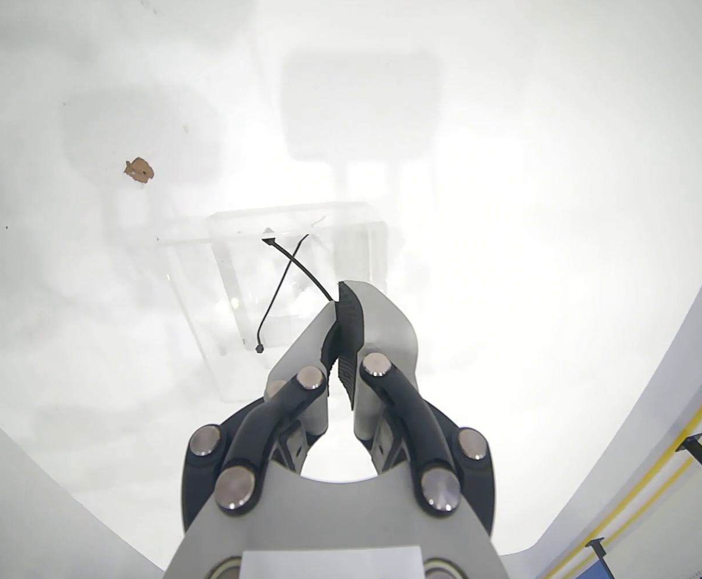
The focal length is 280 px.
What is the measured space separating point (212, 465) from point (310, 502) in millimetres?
26

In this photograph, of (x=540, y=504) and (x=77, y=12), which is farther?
(x=540, y=504)

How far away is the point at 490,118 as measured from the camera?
0.418 feet

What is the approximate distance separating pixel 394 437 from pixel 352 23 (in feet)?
0.50

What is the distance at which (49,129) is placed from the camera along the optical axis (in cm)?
11.7

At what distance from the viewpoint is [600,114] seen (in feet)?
0.42

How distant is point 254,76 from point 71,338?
200 mm

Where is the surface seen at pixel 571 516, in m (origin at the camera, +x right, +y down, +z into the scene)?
(1.548, 1.599, 1.881)

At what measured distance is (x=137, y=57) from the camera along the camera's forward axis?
0.352ft

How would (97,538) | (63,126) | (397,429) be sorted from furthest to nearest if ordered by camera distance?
(97,538), (63,126), (397,429)

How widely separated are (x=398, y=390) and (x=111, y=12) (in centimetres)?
18.3

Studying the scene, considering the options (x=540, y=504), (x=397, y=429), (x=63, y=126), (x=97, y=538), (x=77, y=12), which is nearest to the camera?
(x=397, y=429)

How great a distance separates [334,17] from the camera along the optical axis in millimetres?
106

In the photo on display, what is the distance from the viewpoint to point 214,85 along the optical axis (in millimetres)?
115

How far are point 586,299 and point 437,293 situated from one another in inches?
4.08

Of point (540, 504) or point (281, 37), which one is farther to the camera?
point (540, 504)

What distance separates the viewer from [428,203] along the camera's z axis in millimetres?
146

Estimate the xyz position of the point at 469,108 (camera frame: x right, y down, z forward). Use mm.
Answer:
(54, -84, 125)

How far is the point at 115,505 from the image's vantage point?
27.8 centimetres

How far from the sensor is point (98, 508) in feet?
0.92

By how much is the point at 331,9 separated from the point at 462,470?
0.16 m

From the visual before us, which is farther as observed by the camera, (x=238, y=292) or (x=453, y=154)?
(x=238, y=292)

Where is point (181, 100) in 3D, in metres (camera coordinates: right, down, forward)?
(-0.076, -0.084, 0.117)
